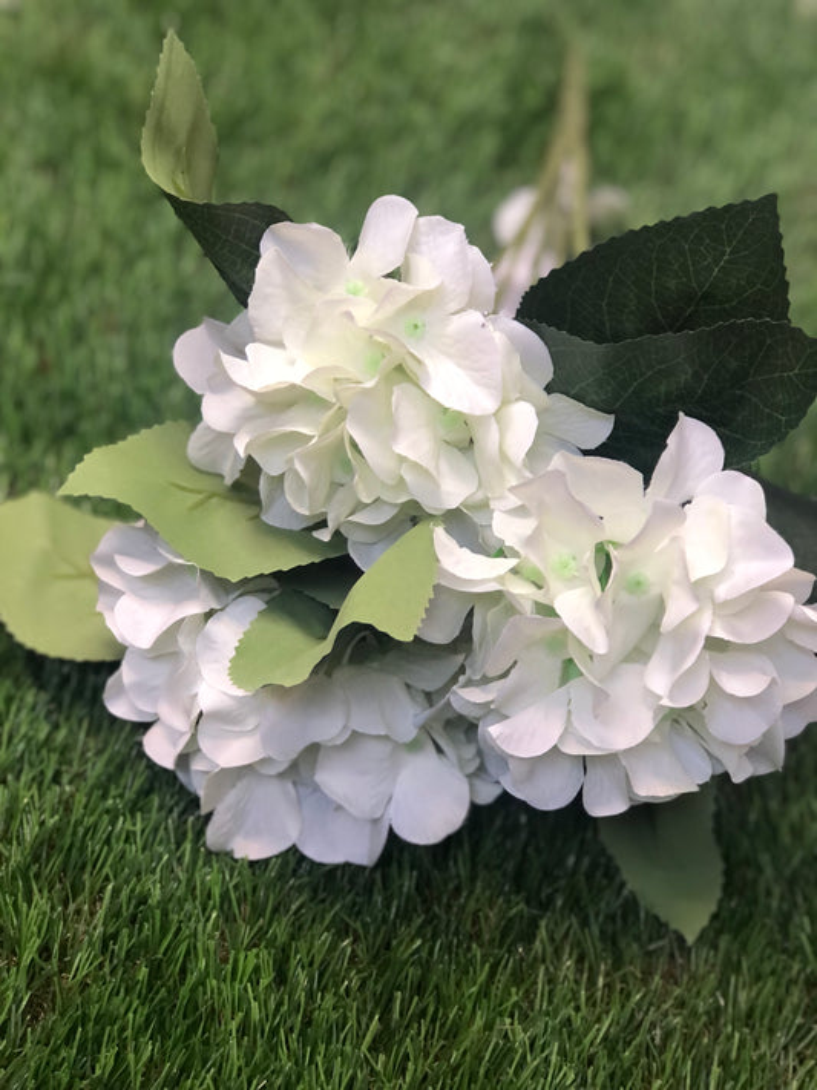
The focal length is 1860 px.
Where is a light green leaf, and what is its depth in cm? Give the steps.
Pixel: (192, 505)
Endpoints: (91, 453), (311, 563)
Size in pixels = sqrt((311 - 91)^2 + (563 - 453)^2) = 246 px
Real size ≈ 8.2 cm
Distance = focal length * real size / size in pixels = 1860 * 8.2 / 246 = 62.0 cm
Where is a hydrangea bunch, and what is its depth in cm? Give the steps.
Pixel: (376, 380)
Endpoints: (173, 356), (609, 417)
Size in pixels = sqrt((609 - 173)^2 + (417 - 356)^2) = 440 px
Real size ≈ 13.8 cm
Distance = focal length * real size / size in pixels = 1860 * 13.8 / 440 = 58.3 cm
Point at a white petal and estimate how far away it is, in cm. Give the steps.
Pixel: (462, 364)
Endpoints: (445, 319), (479, 414)
Size in pixels = sqrt((479 - 445)^2 + (414 - 319)^2) = 101 px
Real size ≈ 3.1 cm
Distance = focal length * real size / size in pixels = 1860 * 3.1 / 101 = 57.1 cm
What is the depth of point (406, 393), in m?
0.576
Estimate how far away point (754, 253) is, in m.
0.590
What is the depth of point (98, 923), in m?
0.619
